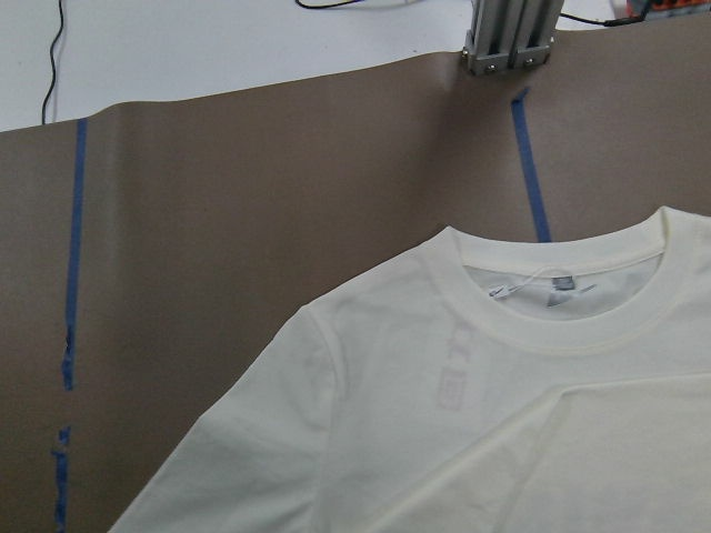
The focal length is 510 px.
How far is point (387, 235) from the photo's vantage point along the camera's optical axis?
0.424m

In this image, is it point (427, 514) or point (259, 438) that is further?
point (259, 438)

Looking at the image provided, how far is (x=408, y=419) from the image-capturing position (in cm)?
37.9

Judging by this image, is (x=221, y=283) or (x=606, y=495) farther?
(x=221, y=283)

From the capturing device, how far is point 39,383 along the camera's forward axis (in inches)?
16.74

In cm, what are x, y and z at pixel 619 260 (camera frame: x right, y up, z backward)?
(20.2, 0.3, -39.5)

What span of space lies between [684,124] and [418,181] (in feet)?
0.727

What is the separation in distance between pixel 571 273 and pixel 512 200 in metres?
0.075

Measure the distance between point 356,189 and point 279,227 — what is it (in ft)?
0.239

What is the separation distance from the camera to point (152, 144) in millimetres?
477

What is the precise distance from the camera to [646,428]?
0.359 metres

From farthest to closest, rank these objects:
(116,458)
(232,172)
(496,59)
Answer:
(232,172), (496,59), (116,458)

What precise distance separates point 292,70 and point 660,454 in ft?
1.719

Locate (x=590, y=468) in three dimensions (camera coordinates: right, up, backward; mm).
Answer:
(161, -141, -354)

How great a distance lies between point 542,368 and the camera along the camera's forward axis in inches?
14.94

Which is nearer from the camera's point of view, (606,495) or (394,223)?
(606,495)

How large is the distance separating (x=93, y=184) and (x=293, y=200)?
191mm

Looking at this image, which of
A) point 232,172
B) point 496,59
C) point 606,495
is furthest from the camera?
point 232,172

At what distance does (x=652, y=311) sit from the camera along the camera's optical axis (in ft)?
1.251

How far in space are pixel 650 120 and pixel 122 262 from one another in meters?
0.462

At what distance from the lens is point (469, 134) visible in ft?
1.444

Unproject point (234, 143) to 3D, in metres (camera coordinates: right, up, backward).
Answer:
(-0.111, 0.110, -0.466)

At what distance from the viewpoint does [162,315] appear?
16.87 inches
